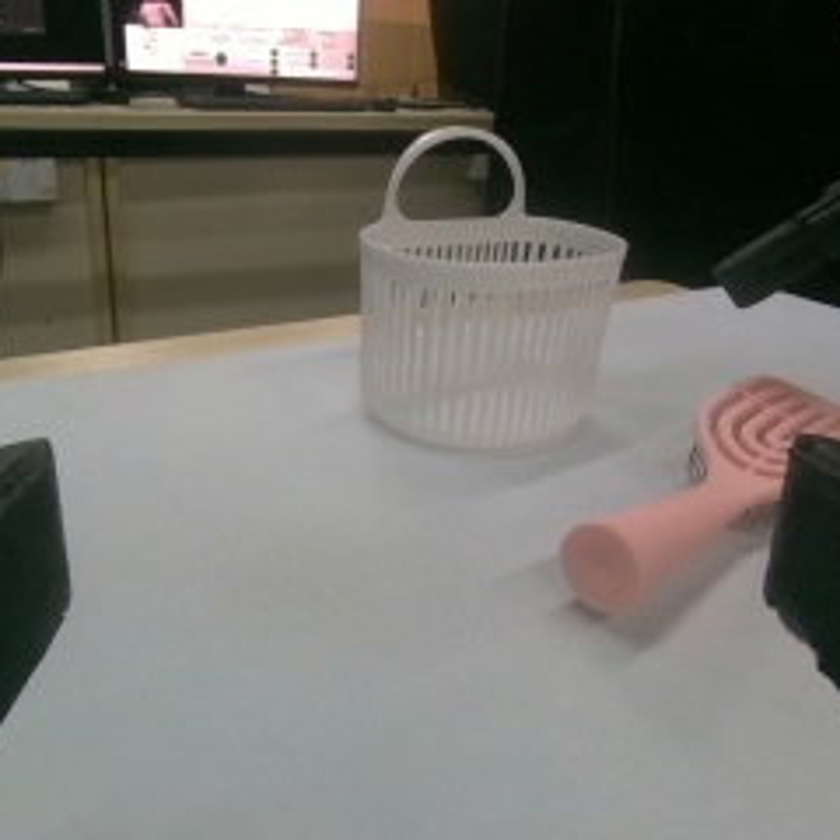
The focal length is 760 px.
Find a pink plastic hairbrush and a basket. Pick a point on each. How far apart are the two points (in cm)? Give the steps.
Pink plastic hairbrush: at (624, 551), depth: about 24.0 cm
Basket: at (484, 288), depth: about 32.5 cm
Offset across the image: about 10.2 cm
Depth offset = 32.5 - 24.0 = 8.5 cm
Distance = sqrt(offset across the image^2 + depth offset^2) = sqrt(10.2^2 + 8.5^2) = 13.3 cm
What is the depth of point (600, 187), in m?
1.548
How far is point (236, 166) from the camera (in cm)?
150.5
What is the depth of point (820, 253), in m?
0.336
